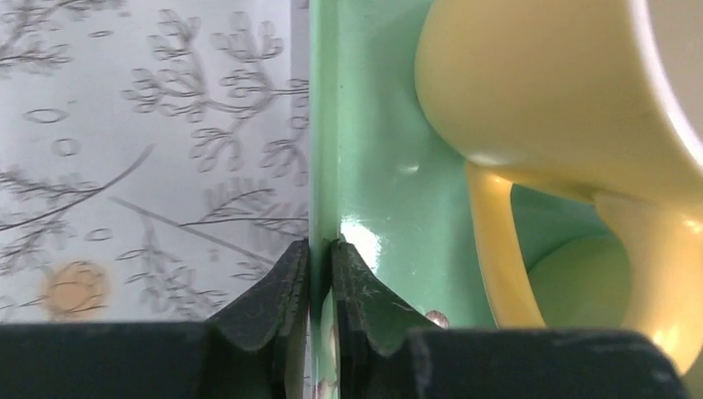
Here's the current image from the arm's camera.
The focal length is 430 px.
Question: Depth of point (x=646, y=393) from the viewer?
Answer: 3.2 centimetres.

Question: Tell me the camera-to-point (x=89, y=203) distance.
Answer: 13.7 centimetres.

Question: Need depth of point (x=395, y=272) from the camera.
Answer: 15.8 centimetres.

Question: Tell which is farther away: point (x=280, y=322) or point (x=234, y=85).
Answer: Point (x=234, y=85).

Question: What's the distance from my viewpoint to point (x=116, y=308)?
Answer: 14.2 centimetres.

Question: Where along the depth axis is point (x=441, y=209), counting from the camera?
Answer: 15.6 centimetres.

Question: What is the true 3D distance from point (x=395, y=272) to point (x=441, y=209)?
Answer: 2.8 centimetres.

